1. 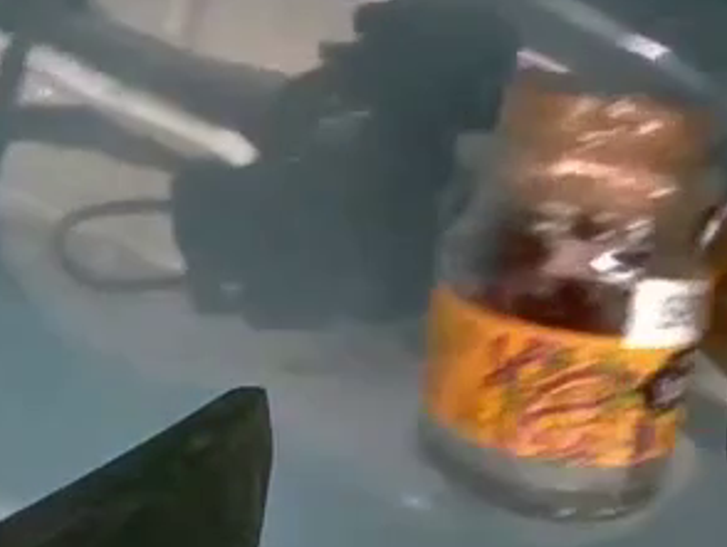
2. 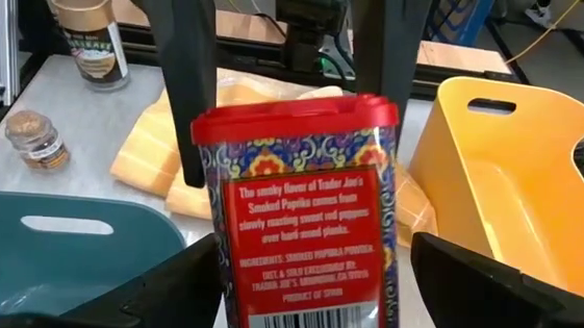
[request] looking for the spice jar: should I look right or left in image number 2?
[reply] left
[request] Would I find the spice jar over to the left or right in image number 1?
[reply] right
